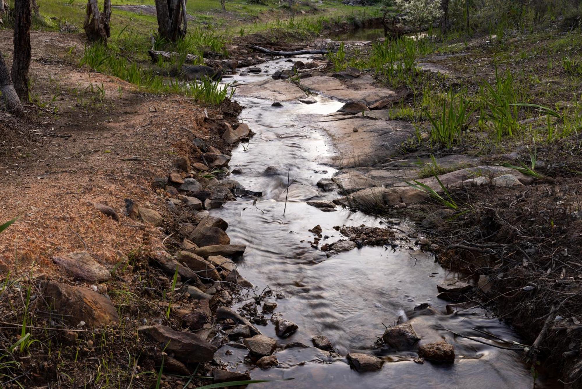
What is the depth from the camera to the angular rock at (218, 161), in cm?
606.6
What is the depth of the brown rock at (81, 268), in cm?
286.3
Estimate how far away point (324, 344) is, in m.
2.99
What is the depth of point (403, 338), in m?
2.97
